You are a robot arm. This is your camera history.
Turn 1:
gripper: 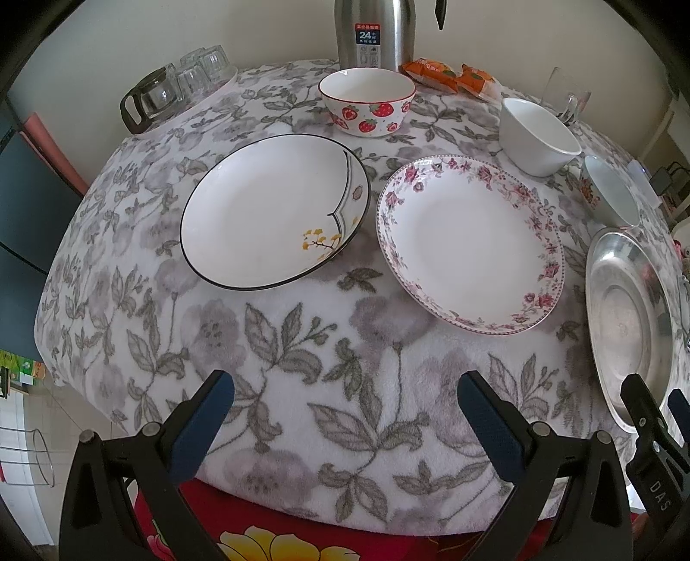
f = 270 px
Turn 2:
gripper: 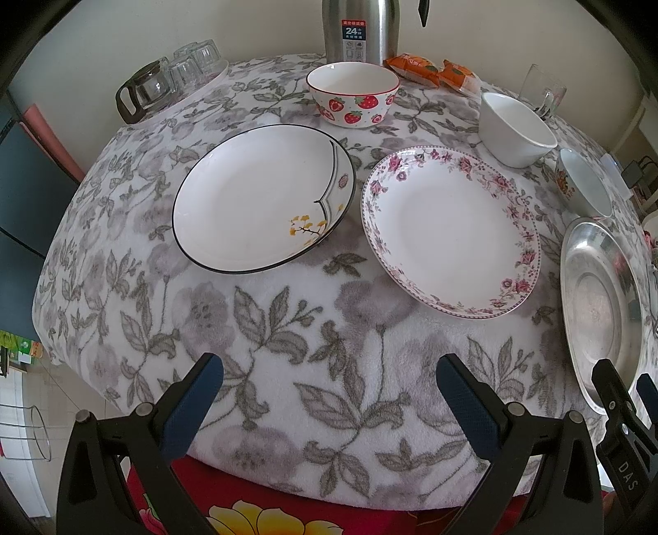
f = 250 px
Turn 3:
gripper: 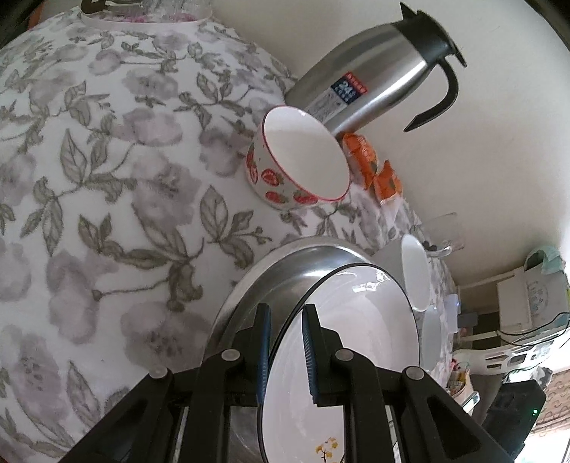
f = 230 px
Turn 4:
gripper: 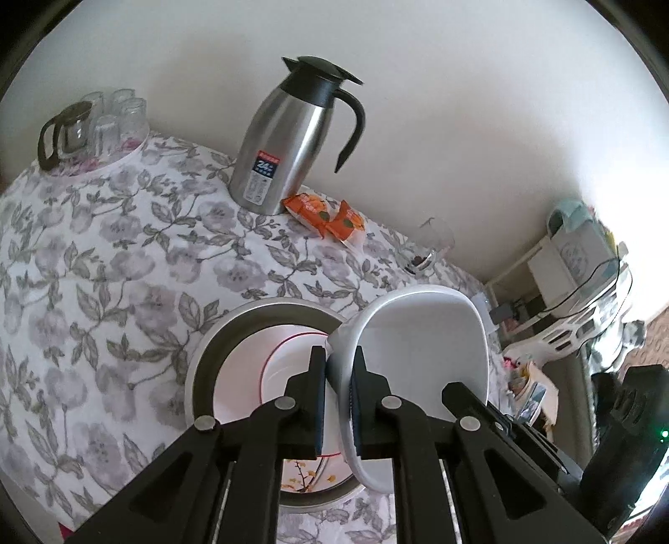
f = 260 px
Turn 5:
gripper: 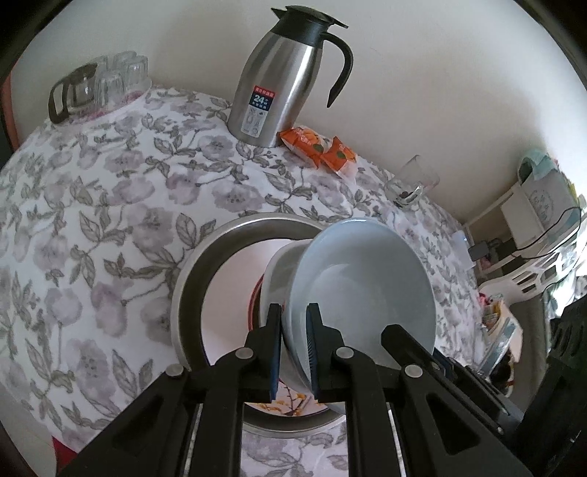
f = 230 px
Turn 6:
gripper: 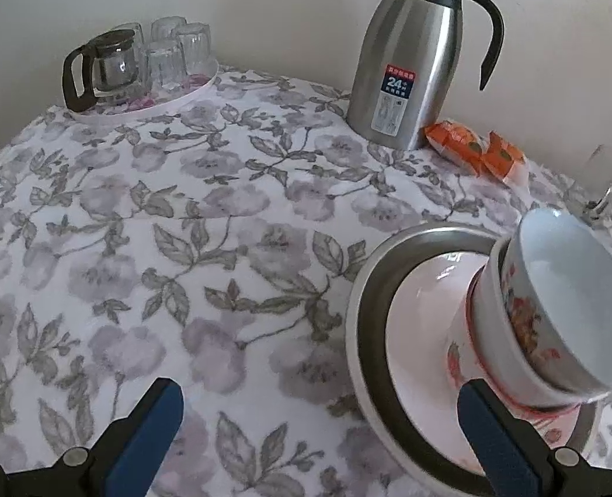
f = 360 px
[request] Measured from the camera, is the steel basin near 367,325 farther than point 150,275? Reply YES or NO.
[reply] NO
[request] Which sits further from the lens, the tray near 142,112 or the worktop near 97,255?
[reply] the tray
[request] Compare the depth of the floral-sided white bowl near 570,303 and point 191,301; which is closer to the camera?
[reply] the floral-sided white bowl near 570,303
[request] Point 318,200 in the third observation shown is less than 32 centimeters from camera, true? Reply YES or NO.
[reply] YES
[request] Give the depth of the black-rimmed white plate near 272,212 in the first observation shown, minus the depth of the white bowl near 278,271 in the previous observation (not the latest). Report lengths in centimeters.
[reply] 12 centimeters
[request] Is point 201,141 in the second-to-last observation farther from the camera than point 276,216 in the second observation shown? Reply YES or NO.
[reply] YES
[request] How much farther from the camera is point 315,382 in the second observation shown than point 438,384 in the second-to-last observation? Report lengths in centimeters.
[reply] 13 centimeters
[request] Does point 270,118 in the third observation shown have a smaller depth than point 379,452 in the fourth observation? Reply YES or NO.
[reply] NO
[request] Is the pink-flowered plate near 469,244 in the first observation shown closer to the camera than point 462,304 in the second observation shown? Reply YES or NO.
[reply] NO
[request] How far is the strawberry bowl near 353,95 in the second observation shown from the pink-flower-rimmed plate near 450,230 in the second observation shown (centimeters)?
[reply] 17 centimeters
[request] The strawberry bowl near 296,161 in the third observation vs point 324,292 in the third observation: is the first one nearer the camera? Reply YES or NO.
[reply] NO
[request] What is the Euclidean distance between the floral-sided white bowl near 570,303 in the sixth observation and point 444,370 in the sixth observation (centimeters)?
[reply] 10 centimeters
